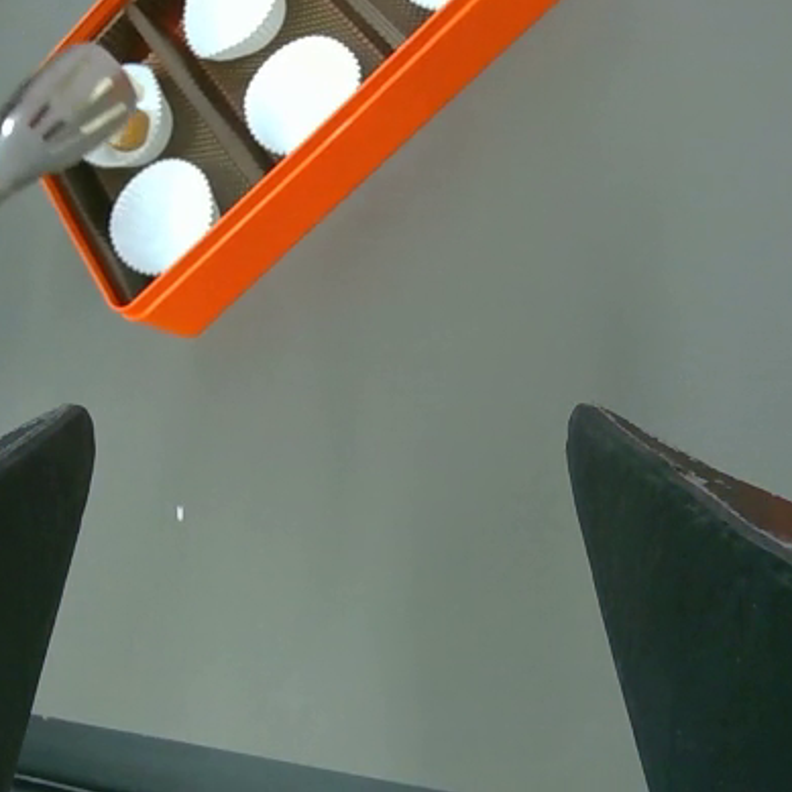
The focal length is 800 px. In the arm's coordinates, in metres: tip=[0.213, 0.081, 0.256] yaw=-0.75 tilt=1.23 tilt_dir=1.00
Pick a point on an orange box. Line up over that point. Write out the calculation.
Orange box: pixel (450, 45)
Where the gripper would land: (577, 512)
Gap right in the image ≈ -0.036 m
Gap up in the image ≈ 0.231 m
Image right, in the arm's axes = (cos(yaw), sin(yaw)) = (cos(-0.75), sin(-0.75)) = (0.732, -0.682)
Image up, in the arm's axes = (-sin(yaw), cos(yaw)) = (0.682, 0.732)
Move = gap right × image right + gap up × image up = -0.036 × (0.732, -0.682) + 0.231 × (0.682, 0.732) = (0.131, 0.194) m
New position = tip + move = (0.213, 0.081) + (0.131, 0.194) = (0.344, 0.275) m
Distance to move = √(0.131² + 0.194²) = 0.234 m
Lined up already (within 0.02 m)? 0.234 ≥ 0.02, so no
